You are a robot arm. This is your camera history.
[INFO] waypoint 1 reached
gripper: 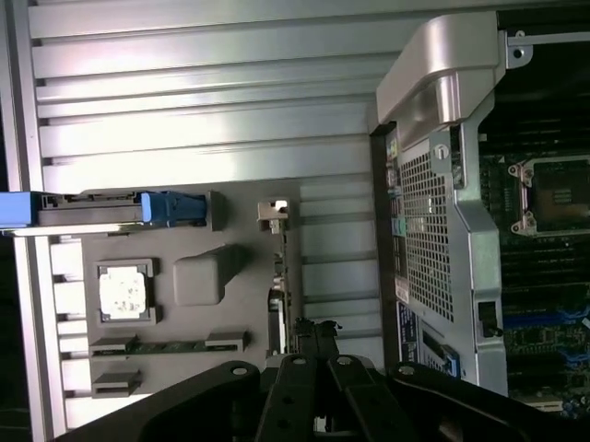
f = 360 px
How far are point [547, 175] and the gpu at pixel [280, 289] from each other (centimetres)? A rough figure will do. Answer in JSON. {"value_cm": 28}
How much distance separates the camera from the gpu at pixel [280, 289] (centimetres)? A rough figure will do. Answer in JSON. {"value_cm": 29}
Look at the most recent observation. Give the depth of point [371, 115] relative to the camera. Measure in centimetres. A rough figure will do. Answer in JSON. {"value_cm": 34}
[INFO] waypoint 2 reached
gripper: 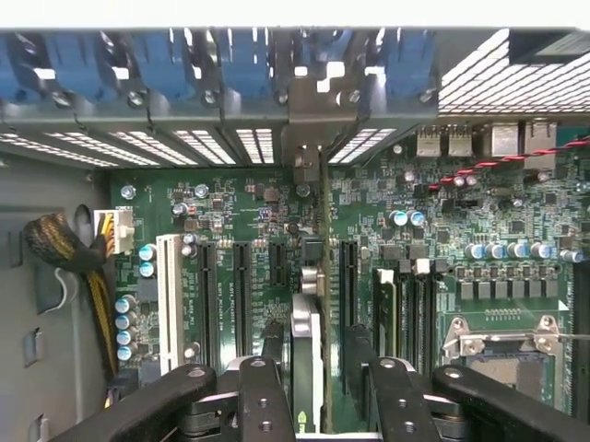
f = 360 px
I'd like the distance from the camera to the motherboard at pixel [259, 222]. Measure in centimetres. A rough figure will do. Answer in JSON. {"value_cm": 21}
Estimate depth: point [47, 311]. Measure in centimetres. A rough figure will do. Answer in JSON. {"value_cm": 16}
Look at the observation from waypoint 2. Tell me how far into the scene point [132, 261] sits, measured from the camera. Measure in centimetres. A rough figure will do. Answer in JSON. {"value_cm": 21}
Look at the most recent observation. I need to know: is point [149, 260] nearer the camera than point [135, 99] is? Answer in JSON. {"value": false}
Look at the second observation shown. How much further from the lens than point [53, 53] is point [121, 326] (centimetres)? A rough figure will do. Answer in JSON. {"value_cm": 12}
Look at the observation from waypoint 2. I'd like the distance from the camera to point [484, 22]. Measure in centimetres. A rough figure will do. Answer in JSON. {"value_cm": 6}
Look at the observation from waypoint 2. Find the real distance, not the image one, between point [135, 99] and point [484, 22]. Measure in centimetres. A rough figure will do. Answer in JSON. {"value_cm": 8}
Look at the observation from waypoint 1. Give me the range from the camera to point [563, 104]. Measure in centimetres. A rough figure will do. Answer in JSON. {"value_cm": 34}
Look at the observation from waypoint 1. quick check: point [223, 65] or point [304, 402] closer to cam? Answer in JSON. {"value": "point [304, 402]"}
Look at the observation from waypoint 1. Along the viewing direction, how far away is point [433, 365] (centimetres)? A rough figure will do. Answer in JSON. {"value_cm": 32}
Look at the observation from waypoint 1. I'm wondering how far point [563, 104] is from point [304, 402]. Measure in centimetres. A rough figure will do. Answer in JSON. {"value_cm": 39}
